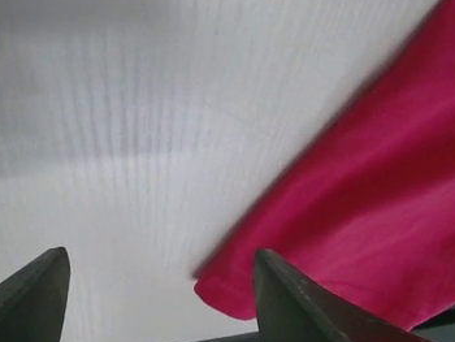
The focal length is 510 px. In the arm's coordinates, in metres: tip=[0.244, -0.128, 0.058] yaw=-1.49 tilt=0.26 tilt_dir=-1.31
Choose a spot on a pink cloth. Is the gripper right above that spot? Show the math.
Pink cloth: pixel (449, 165)
Spot straight below the gripper: (130, 163)
Error right in the image ≈ 0.118 m
Error up in the image ≈ -0.011 m
Image right, in the arm's axes = (cos(yaw), sin(yaw)) = (cos(-1.49), sin(-1.49)) = (0.081, -0.997)
Image up, in the arm's axes = (-sin(yaw), cos(yaw)) = (0.997, 0.081)
Move = error right × image right + error up × image up = 0.118 × (0.081, -0.997) + (-0.011) × (0.997, 0.081) = (-0.001, -0.119) m
New position = tip + move = (0.244, -0.128) + (-0.001, -0.119) = (0.243, -0.247) m
Distance to move = √((-0.001)² + (-0.119)²) = 0.119 m
Lined up (within 0.02 m)? 0.119 ≥ 0.02, so no
